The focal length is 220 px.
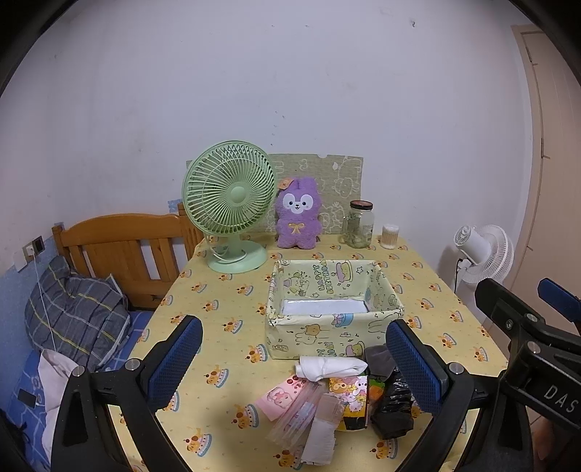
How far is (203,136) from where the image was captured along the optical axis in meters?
0.618

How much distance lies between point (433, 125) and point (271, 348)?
34.72 inches

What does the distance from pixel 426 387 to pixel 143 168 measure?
0.906m

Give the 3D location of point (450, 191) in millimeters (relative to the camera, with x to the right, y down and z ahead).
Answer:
(647, -254, 724)

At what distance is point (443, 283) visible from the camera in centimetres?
49.9

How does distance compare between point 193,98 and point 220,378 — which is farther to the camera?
point 193,98

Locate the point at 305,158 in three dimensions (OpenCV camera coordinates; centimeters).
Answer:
(3.9, -30.7, 67.4)

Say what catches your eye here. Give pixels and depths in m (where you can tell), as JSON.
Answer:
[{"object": "glass jar", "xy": [360, 224]}, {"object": "cartoon-print pouch", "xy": [350, 396], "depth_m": 0.229}, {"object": "rolled white cloth", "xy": [329, 367], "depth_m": 0.249}, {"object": "black plastic bag", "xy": [394, 410], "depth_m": 0.203}, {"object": "purple plush", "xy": [298, 217], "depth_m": 0.656}, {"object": "cotton-swab tub", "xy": [390, 235], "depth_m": 0.672}]

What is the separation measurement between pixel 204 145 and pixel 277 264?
51.2 centimetres

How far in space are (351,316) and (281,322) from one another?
92 mm

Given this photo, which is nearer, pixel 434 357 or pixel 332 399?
pixel 434 357

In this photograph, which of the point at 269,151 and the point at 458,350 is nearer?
the point at 458,350

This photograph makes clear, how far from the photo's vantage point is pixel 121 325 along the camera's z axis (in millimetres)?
655

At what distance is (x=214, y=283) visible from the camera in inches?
20.51

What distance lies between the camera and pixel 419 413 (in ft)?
0.708

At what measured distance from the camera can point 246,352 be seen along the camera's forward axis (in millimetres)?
340

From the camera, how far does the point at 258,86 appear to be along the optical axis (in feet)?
1.823

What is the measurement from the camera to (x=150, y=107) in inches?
21.30
